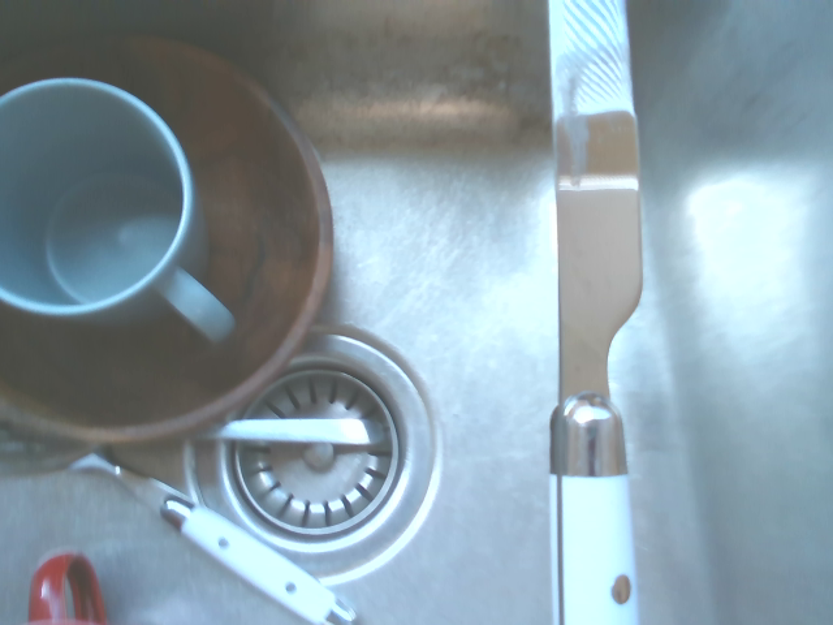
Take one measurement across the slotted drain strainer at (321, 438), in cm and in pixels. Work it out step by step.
Real size ≈ 7.8 cm
Opposite edges: (292, 531), (343, 374)
Size in the image = √((343 - 292)² + (531 - 374)²) = 165 px
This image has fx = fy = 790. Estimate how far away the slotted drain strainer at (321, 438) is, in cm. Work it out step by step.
Distance from the camera = focal length · real size / size in the image = 790 · 7.8 / 165 = 37.3 cm
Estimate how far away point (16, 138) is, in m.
0.32
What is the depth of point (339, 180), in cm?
39.9
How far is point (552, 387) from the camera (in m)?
0.38
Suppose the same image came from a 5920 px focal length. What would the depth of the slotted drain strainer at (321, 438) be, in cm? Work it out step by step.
Distance from the camera = focal length · real size / size in the image = 5920 · 7.8 / 165 = 279.9 cm
